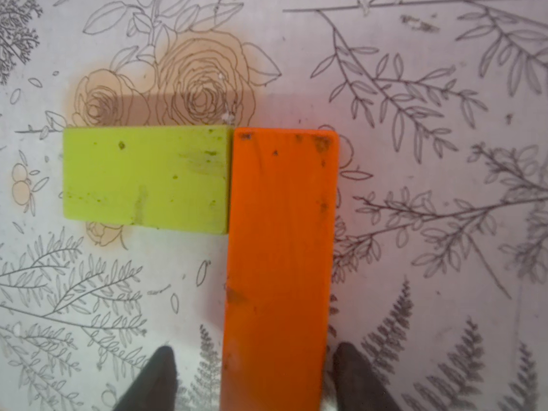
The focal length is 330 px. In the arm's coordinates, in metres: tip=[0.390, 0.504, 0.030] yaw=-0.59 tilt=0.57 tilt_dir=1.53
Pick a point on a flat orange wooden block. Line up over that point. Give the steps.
Flat orange wooden block: at (276, 274)
Spot straight below the gripper: (255, 367)
Gap right in the image ≈ 0.007 m
Gap up in the image ≈ 0.027 m
Image right, in the arm's axes = (cos(yaw), sin(yaw)) = (cos(-0.59), sin(-0.59)) = (0.831, -0.556)
Image up, in the arm's axes = (-sin(yaw), cos(yaw)) = (0.556, 0.831)
Move = gap right * image right + gap up * image up = 0.007 * (0.831, -0.556) + 0.027 * (0.556, 0.831) = (0.021, 0.019) m
New position = tip + move = (0.390, 0.504) + (0.021, 0.019) = (0.411, 0.523) m
Distance to move = sqrt(0.021^2 + 0.019^2) = 0.028 m
Lined up to begin with (within 0.02 m)? 0.028 >= 0.02, so no
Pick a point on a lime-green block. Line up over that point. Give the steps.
Lime-green block: at (147, 178)
Spot straight below the gripper: (255, 367)
Gap right in the image ≈ -0.034 m
Gap up in the image ≈ 0.052 m
Image right, in the arm's axes = (cos(yaw), sin(yaw)) = (cos(-0.59), sin(-0.59)) = (0.831, -0.556)
Image up, in the arm's axes = (-sin(yaw), cos(yaw)) = (0.556, 0.831)
Move = gap right * image right + gap up * image up = -0.034 * (0.831, -0.556) + 0.052 * (0.556, 0.831) = (0.001, 0.062) m
New position = tip + move = (0.390, 0.504) + (0.001, 0.062) = (0.391, 0.566) m
Distance to move = sqrt(0.001^2 + 0.062^2) = 0.062 m
Lined up to begin with (within 0.02 m)? 0.062 >= 0.02, so no
